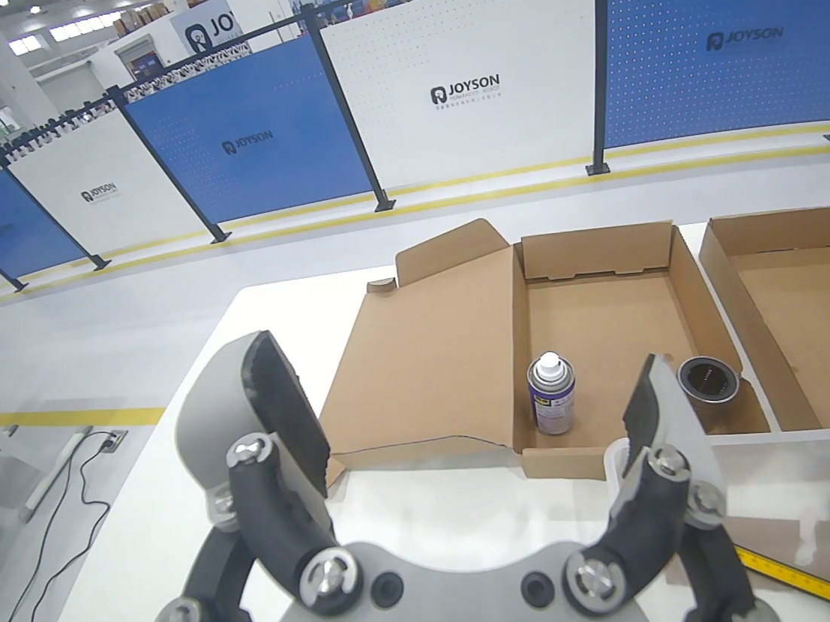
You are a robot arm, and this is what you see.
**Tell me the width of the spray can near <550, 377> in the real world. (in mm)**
39

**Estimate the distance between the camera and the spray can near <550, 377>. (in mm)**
322

